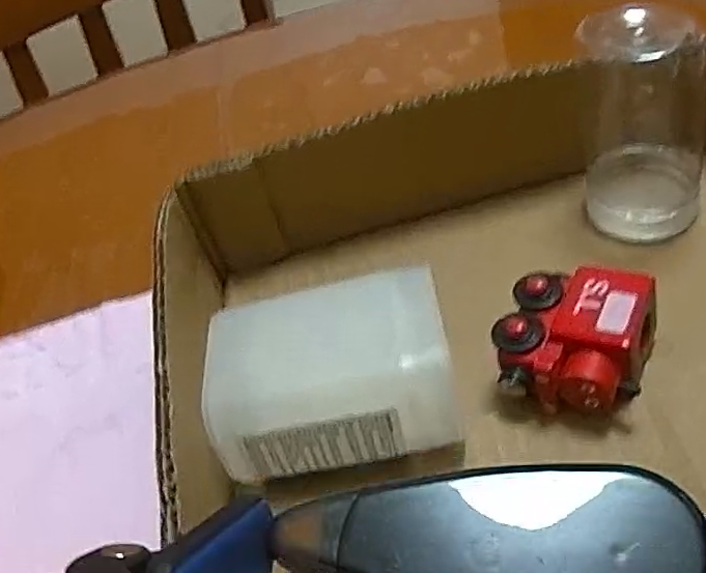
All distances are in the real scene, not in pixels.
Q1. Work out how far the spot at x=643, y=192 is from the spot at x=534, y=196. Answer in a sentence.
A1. The Euclidean distance from the spot at x=643, y=192 to the spot at x=534, y=196 measures 0.059m.

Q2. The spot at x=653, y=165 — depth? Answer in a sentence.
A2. From where the picture was taken, the spot at x=653, y=165 is about 0.291m away.

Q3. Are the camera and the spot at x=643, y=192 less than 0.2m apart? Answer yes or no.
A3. No.

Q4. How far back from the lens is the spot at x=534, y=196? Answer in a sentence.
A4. The z-distance from the camera to the spot at x=534, y=196 is 0.346m.

